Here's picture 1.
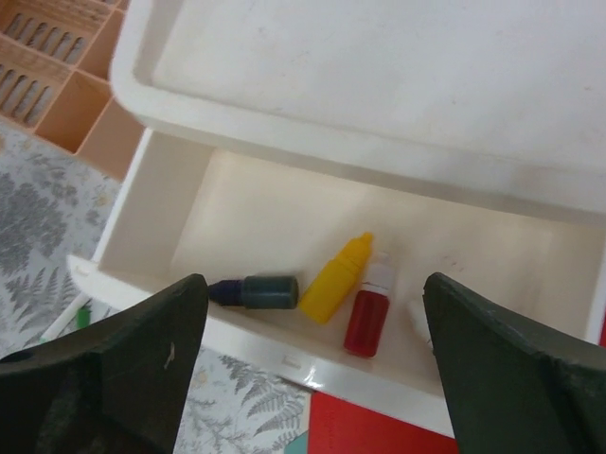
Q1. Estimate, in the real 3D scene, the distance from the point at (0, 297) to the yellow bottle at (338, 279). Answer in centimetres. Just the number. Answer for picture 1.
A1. 45.7

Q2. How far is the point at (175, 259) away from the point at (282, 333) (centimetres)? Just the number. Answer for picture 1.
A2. 10.0

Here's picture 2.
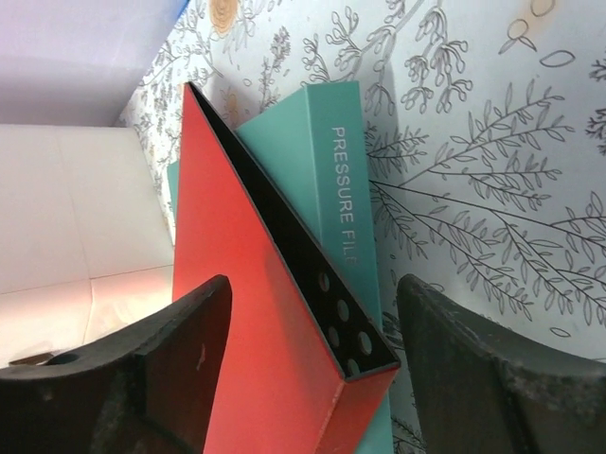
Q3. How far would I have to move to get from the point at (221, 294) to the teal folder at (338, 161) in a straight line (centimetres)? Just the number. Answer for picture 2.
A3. 6.6

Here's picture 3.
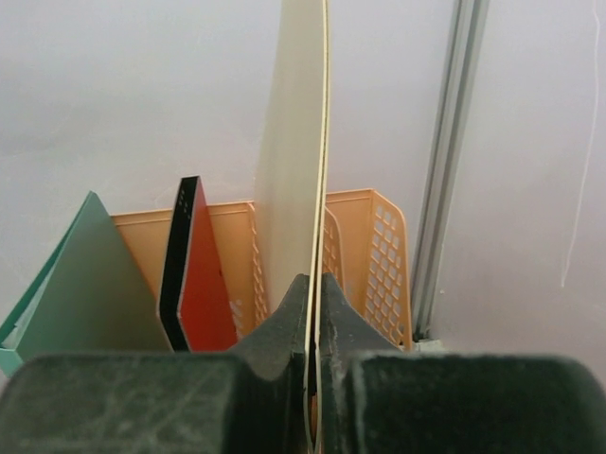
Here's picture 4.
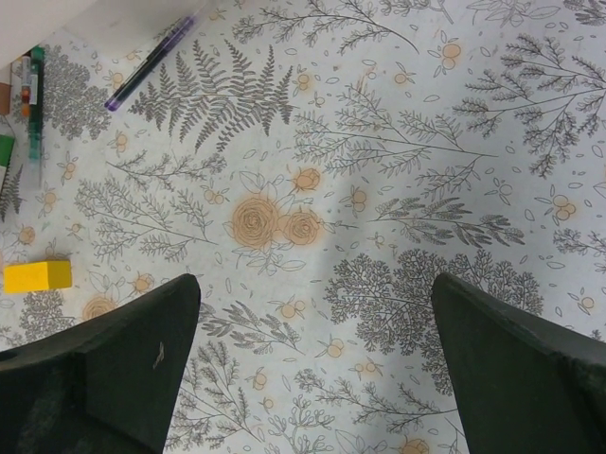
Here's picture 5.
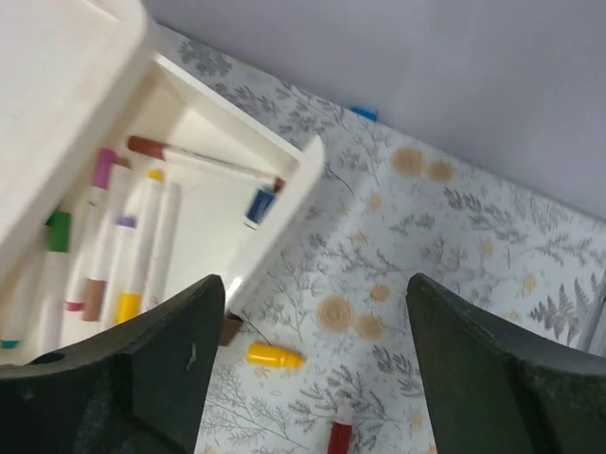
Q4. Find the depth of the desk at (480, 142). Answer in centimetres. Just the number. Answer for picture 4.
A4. 29.7

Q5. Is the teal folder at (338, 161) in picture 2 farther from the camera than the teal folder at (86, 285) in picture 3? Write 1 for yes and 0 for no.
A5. 0

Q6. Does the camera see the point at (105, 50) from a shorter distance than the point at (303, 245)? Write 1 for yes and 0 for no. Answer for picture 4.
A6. 0

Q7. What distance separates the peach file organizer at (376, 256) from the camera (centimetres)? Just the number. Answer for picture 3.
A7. 53.7

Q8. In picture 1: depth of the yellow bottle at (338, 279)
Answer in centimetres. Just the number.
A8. 23.9

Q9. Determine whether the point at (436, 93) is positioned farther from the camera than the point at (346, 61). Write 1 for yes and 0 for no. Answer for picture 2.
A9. 0

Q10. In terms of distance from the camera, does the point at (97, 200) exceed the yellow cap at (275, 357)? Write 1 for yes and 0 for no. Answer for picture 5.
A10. 0

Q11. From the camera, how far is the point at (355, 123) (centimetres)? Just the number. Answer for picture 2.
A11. 15.6

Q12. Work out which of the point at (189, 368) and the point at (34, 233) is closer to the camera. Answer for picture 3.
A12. point at (189, 368)

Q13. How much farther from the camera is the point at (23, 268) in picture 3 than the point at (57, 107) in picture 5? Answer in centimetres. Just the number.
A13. 27.2

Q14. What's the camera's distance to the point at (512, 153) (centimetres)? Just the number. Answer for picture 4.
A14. 29.0

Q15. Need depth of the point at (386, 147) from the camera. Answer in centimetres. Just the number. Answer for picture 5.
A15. 50.0

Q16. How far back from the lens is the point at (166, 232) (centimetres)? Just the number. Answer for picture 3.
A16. 46.7

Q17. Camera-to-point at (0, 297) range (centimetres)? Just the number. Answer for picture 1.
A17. 49.0

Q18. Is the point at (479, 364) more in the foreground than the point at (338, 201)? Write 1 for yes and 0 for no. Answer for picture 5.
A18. 1

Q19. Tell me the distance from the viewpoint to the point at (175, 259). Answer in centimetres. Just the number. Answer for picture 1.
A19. 28.1

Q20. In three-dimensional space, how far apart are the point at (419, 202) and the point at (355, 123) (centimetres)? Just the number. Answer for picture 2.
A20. 4.1

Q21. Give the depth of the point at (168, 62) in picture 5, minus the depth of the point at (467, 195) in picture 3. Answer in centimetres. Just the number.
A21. -28.8

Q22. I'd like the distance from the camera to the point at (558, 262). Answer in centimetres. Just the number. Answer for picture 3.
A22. 40.8

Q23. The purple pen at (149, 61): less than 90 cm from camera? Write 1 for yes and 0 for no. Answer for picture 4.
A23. 1

